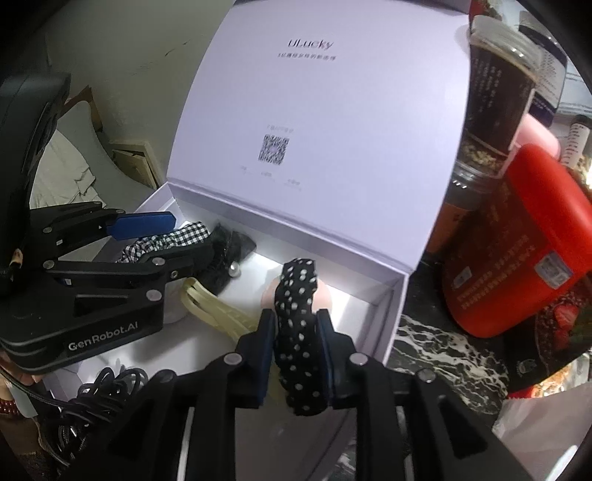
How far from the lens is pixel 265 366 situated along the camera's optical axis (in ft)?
0.250

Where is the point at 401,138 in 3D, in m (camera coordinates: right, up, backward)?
(0.062, 0.068, -0.109)

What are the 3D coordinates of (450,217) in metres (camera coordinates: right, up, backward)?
(0.126, 0.031, -0.149)

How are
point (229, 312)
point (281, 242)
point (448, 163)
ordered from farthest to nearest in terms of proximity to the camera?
1. point (281, 242)
2. point (229, 312)
3. point (448, 163)

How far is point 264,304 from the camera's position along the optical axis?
0.506 ft

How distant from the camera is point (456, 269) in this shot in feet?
0.504

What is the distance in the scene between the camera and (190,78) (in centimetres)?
33.1

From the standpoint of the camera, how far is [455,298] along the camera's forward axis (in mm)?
153

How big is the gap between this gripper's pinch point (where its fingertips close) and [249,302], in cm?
5.9

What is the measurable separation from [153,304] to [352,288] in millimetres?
138

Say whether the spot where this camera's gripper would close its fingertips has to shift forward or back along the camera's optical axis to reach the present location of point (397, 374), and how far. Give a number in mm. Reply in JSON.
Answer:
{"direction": "back", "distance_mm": 61}

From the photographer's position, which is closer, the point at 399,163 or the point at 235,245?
the point at 399,163

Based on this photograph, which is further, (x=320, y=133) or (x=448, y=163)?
(x=320, y=133)

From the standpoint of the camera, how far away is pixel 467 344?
0.150m

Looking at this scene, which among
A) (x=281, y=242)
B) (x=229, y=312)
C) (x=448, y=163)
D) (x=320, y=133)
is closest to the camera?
(x=448, y=163)

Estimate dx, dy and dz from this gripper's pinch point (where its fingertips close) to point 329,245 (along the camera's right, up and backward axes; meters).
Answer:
(0.022, 0.043, -0.015)

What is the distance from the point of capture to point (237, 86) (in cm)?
13.7

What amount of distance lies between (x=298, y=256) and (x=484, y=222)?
0.479 ft

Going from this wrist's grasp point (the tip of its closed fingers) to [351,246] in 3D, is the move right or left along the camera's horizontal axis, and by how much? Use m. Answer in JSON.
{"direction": "right", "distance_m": 0.035}

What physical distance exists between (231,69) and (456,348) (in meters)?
0.305

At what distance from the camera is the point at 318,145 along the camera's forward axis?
128 mm

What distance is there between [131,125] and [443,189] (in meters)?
0.879

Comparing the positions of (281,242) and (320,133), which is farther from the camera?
(281,242)

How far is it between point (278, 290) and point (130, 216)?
117 mm

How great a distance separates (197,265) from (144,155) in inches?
29.86

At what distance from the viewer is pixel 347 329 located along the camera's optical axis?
0.163m

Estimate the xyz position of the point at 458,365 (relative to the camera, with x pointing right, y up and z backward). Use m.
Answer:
(0.143, -0.095, -0.141)
